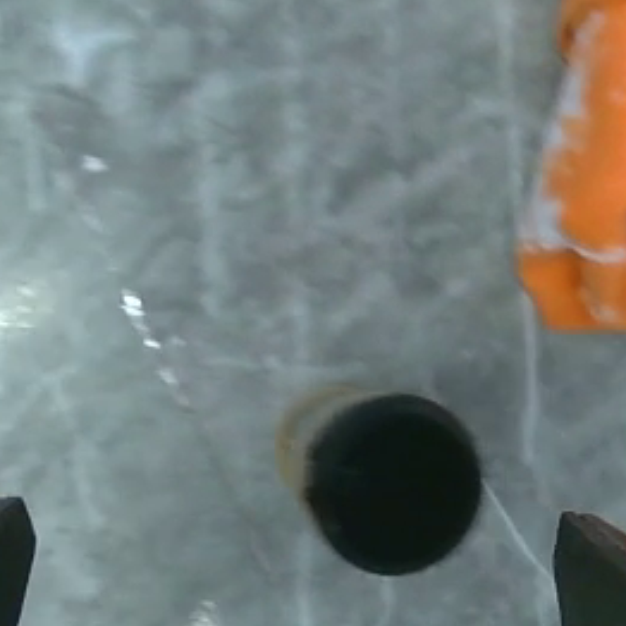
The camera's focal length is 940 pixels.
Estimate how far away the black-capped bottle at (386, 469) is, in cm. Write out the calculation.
Physical span ≈ 4.0 cm
Edge pixels: (312, 520), (461, 420)
Apparent span = √((461 − 312)² + (520 − 420)²) = 179 px
Distance = focal length × physical span / apparent span = 940 × 4.0 / 179 = 21.0 cm
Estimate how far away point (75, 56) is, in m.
0.293
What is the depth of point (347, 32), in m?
0.306
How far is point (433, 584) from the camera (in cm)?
32.1
